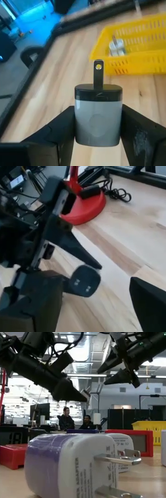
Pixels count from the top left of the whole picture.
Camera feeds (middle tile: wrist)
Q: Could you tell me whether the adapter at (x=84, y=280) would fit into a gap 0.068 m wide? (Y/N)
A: Y
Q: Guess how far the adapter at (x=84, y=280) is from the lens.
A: That's 17.0 cm.
